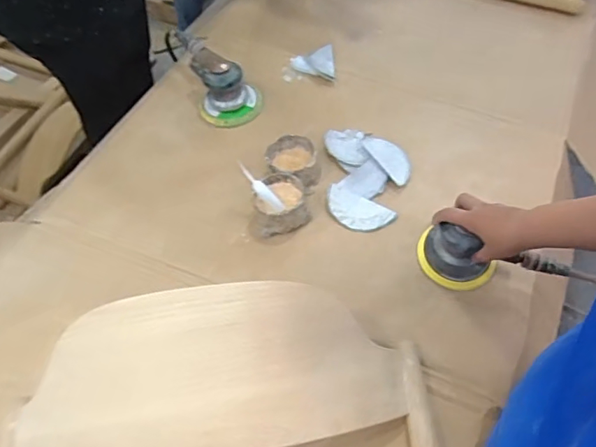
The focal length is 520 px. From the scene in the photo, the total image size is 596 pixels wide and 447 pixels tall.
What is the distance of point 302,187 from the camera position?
824 mm

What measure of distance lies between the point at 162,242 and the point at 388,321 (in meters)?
0.362

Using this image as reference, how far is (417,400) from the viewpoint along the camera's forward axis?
634mm

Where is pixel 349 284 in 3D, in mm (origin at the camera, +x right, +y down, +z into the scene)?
(77, 90, 767)

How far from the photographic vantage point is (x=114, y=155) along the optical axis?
939 mm

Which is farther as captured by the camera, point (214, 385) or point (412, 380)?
point (412, 380)

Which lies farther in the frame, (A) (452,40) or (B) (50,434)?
(A) (452,40)

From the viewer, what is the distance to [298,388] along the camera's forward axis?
576 millimetres

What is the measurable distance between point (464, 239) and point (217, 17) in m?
0.736

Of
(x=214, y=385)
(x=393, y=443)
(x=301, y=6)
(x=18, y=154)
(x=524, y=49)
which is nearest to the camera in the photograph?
(x=214, y=385)

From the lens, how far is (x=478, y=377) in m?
0.672

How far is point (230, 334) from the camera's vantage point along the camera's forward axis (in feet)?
1.886

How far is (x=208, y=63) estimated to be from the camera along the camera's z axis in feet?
3.110

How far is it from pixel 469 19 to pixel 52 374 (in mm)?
968

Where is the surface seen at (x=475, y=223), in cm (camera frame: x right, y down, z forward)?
(23.5, 0.1, 66.7)

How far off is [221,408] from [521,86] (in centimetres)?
77.8

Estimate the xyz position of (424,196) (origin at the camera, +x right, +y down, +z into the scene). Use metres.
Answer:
(0.205, -0.044, 0.823)

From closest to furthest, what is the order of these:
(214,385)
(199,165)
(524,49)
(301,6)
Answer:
(214,385) < (199,165) < (524,49) < (301,6)

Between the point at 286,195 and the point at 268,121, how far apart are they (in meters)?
0.191

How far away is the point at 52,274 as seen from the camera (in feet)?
2.673

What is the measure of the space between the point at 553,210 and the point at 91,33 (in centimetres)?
87.1

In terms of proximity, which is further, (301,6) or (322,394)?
(301,6)

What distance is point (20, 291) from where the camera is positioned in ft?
2.646
